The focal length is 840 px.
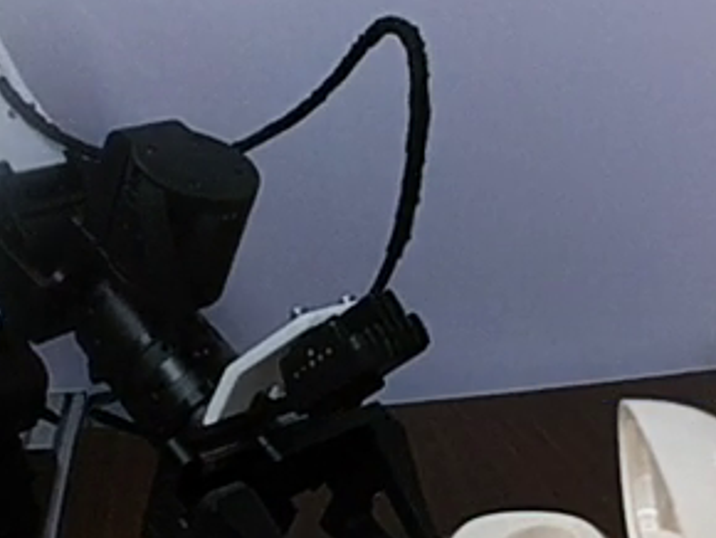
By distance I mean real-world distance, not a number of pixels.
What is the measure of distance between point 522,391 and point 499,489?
6.95 inches

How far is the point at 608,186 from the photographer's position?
80.3cm

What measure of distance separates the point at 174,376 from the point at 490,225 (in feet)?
1.628

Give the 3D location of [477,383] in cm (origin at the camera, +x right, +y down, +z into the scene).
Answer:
(12.0, 11.6, 83.6)

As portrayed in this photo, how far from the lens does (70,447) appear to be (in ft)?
2.222

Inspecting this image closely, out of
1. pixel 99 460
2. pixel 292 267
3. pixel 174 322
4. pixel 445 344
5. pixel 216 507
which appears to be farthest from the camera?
pixel 445 344

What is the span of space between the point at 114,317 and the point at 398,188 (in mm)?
429

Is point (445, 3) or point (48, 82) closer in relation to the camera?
point (48, 82)

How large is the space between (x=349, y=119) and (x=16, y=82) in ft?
1.169

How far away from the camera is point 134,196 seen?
1.090ft

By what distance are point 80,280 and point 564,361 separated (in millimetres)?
590

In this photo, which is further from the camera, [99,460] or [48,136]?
[99,460]

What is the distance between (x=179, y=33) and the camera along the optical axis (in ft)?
2.248

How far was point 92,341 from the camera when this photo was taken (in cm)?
37.3

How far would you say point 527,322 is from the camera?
82.8 cm

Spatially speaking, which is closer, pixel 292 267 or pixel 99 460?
pixel 99 460

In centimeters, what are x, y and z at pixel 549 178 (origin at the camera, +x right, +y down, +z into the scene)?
(18.3, -8.7, 78.8)

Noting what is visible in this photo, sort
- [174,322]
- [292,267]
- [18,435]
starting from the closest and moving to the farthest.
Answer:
[174,322], [18,435], [292,267]

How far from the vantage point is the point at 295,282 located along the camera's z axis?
2.524 feet

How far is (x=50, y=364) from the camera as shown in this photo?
0.764m

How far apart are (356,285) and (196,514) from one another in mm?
497

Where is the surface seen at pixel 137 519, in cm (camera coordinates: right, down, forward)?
(-16.5, 17.8, 58.0)

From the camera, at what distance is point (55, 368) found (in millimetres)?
766
